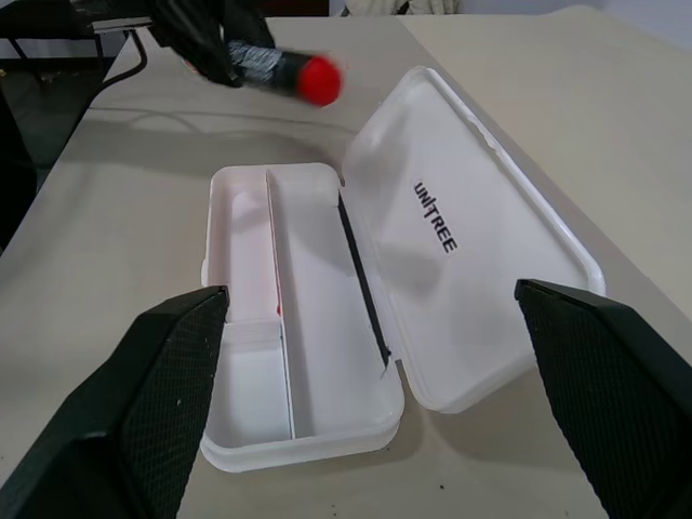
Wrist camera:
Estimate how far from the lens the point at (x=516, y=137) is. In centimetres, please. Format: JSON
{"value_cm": 40.9}
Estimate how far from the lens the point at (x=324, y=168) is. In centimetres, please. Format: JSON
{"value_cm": 29.8}
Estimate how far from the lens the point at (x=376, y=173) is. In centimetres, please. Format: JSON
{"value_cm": 26.5}
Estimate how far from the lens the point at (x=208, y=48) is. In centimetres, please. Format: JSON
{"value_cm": 20.2}
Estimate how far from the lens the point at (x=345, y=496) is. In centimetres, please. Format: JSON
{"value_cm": 17.3}
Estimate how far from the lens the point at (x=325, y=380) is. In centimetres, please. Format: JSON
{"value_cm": 21.0}
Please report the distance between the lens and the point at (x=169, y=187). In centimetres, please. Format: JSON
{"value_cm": 31.9}
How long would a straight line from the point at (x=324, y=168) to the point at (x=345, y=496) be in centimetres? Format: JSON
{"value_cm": 20.3}
